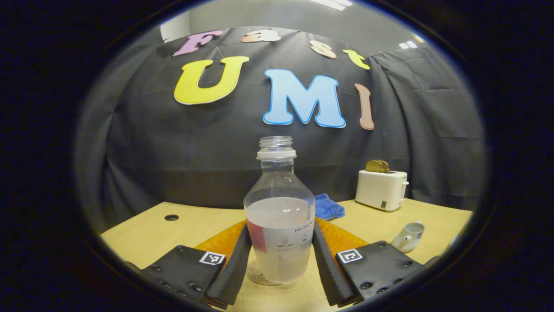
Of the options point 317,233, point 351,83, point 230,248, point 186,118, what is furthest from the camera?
point 351,83

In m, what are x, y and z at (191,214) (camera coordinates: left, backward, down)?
(0.330, -0.415, 0.248)

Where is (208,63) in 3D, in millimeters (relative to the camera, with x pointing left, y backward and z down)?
(364, -499, -573)

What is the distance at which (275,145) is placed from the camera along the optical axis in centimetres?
10.8

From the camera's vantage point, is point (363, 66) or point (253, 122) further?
point (363, 66)

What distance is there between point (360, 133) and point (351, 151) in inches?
4.99

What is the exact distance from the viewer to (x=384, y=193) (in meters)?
0.406

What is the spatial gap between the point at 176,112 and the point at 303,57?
74.8cm

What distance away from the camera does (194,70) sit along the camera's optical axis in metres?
0.486

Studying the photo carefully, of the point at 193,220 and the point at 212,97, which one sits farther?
the point at 212,97

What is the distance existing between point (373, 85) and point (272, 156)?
1049mm

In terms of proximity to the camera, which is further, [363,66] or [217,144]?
[363,66]

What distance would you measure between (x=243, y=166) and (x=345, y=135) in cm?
49.2

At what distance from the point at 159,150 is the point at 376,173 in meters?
0.967

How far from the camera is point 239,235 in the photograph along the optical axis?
0.102m

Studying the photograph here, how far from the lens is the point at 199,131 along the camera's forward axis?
0.501 meters

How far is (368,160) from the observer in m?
0.620

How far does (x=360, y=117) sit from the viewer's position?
2.028 ft

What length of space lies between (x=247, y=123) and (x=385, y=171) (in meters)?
0.620

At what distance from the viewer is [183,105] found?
0.486 metres

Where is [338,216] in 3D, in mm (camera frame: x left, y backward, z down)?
(-229, -437, 246)

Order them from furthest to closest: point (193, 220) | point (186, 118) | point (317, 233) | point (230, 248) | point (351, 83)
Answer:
point (351, 83) > point (186, 118) > point (193, 220) > point (317, 233) > point (230, 248)

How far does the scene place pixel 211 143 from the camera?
0.508 meters
